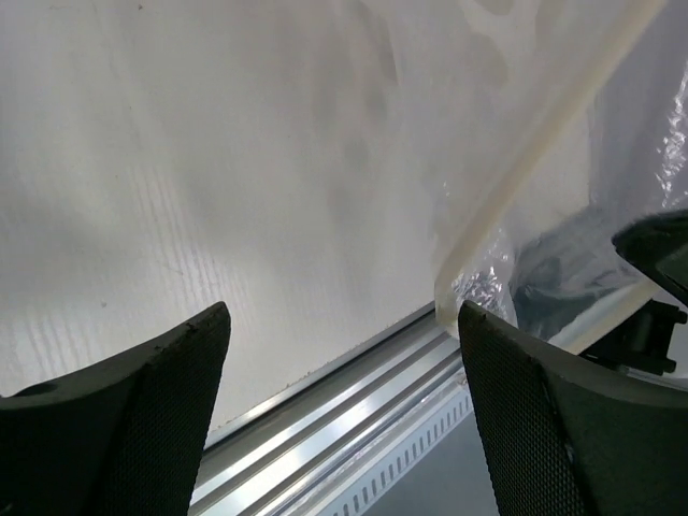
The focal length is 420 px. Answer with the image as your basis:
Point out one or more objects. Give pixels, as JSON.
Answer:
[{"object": "bag", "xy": [570, 129]}]

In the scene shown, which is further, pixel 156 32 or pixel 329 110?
pixel 329 110

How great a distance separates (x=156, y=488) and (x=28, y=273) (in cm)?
13.3

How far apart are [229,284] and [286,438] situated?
0.123m

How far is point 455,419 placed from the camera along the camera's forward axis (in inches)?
17.41

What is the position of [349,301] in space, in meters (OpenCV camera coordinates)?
(0.003, 0.034, 0.312)

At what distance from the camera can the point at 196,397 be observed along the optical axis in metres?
0.116

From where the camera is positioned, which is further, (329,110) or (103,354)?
(329,110)

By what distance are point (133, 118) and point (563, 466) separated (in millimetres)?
210

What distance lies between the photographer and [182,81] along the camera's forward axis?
20.7 cm

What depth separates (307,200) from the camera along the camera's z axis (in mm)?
271

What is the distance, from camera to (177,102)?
207mm

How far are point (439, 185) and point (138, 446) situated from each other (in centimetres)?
32.1

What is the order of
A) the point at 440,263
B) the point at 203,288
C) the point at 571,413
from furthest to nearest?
the point at 440,263
the point at 203,288
the point at 571,413

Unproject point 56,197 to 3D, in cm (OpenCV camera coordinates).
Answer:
(-12.5, -2.5, 17.9)

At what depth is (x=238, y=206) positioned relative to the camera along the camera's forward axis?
238 mm

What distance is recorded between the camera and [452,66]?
0.350 m

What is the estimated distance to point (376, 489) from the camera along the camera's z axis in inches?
14.50
